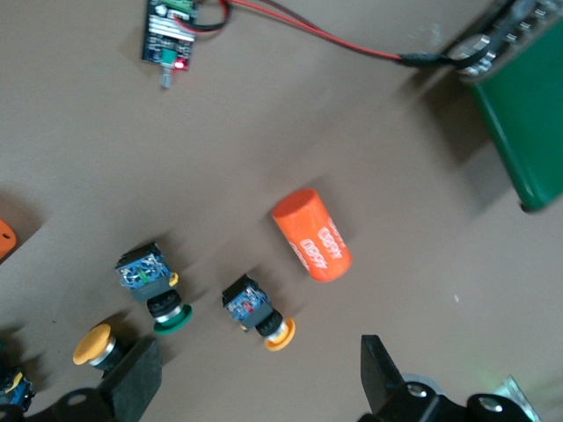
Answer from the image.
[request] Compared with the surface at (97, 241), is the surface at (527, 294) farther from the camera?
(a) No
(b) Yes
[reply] (b)
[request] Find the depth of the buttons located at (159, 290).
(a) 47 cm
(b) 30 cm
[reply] (b)
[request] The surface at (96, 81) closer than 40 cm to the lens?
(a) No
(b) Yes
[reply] (b)
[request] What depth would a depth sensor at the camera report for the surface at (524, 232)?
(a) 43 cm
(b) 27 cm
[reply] (a)
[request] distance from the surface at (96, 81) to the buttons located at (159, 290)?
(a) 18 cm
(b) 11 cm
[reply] (a)
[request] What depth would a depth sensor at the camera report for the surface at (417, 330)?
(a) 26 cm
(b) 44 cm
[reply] (b)
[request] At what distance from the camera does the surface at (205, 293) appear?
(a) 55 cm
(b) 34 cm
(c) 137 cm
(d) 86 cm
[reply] (b)
